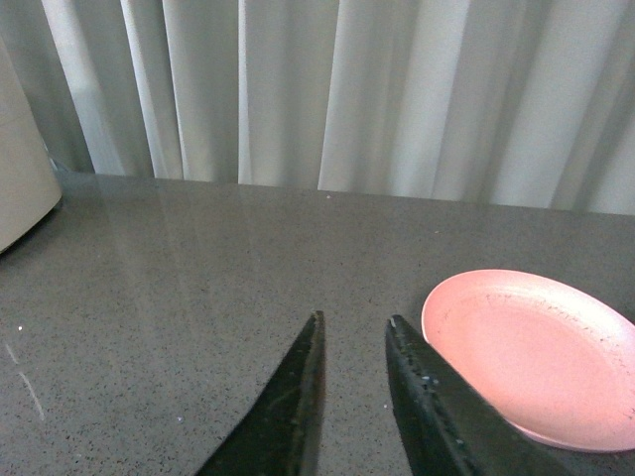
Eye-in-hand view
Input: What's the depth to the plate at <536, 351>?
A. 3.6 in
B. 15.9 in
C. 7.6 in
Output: B
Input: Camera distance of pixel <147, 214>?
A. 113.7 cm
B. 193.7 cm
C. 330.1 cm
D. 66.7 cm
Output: D
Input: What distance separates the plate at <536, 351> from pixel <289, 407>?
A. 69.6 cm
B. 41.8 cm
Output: B
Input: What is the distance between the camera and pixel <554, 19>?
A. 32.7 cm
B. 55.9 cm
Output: B
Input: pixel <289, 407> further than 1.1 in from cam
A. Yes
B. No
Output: A
